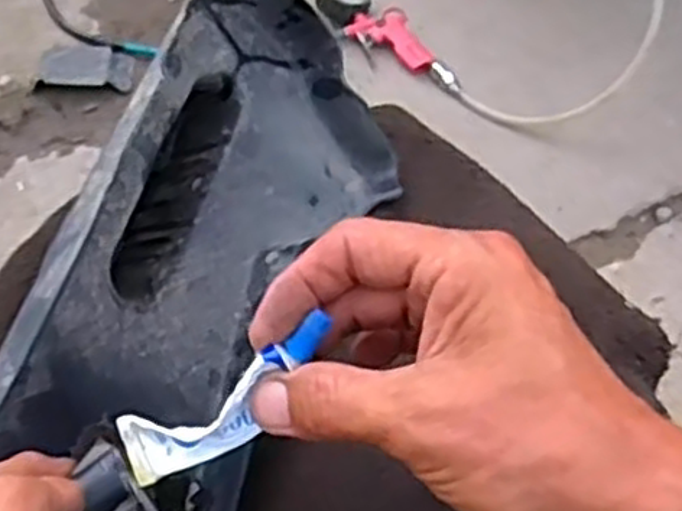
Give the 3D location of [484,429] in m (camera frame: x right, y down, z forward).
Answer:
(0.041, 0.050, 0.270)

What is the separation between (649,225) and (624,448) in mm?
807

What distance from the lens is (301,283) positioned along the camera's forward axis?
31.2 cm

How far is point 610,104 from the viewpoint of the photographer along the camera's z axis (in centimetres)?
107.4

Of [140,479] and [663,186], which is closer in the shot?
[140,479]

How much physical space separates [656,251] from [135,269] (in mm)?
713

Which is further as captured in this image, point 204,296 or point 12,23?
point 12,23

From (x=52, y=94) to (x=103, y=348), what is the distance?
33.68 inches

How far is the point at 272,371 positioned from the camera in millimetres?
311

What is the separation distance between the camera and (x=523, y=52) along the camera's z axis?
1.19 metres

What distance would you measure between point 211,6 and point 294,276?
0.22 meters

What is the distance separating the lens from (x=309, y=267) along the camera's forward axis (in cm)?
31.2

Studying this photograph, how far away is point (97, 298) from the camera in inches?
15.76

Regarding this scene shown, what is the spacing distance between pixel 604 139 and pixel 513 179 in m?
0.11

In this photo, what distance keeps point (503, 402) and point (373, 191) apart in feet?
0.82

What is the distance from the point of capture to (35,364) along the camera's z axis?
1.226 feet

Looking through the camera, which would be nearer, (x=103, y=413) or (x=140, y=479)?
(x=140, y=479)

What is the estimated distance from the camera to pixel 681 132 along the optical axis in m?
1.08

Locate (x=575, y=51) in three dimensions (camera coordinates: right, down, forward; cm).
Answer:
(29.7, -25.9, 116.2)

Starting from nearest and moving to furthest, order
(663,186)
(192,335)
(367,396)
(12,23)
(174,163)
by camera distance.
(367,396)
(192,335)
(174,163)
(663,186)
(12,23)

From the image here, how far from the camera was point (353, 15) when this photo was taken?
1.20 meters

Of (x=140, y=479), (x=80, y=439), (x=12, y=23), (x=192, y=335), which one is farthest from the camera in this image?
(x=12, y=23)

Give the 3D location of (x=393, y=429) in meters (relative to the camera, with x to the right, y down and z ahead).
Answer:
(0.016, 0.051, 0.277)
